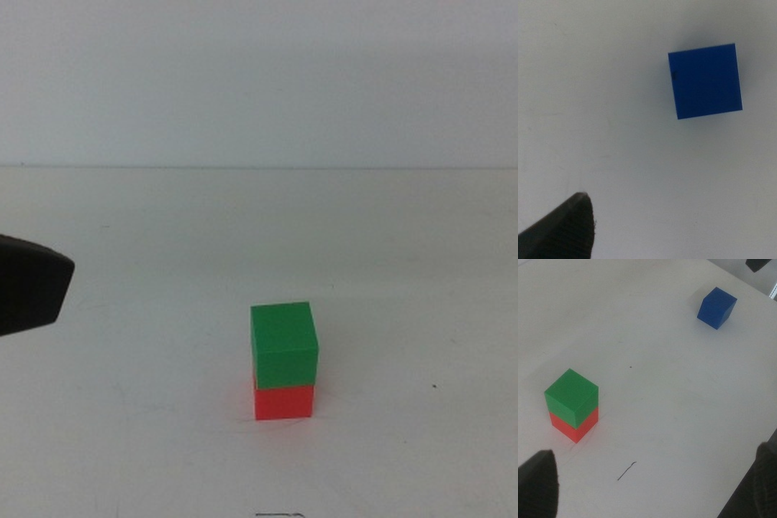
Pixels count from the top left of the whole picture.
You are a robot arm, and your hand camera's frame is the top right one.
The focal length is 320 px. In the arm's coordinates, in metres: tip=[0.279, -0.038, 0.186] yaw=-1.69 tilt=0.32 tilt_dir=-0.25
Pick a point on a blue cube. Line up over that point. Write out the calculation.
Blue cube: pixel (705, 80)
Where the gripper would land: (673, 159)
Gap right in the picture ≈ 0.022 m
Gap up in the picture ≈ 0.064 m
Picture right, in the arm's axes = (cos(yaw), sin(yaw)) = (cos(-1.69), sin(-1.69)) = (-0.119, -0.993)
Picture up, in the arm's axes = (-sin(yaw), cos(yaw)) = (0.993, -0.119)
Move = gap right * picture right + gap up * picture up = 0.022 * (-0.119, -0.993) + 0.064 * (0.993, -0.119) = (0.061, -0.029) m
Goal = tip + move = (0.279, -0.038) + (0.061, -0.029) = (0.340, -0.067) m
Distance to move = sqrt(0.061^2 + (-0.029)^2) = 0.068 m
Lined up before the move (within 0.02 m)? 0.068 >= 0.02, so no
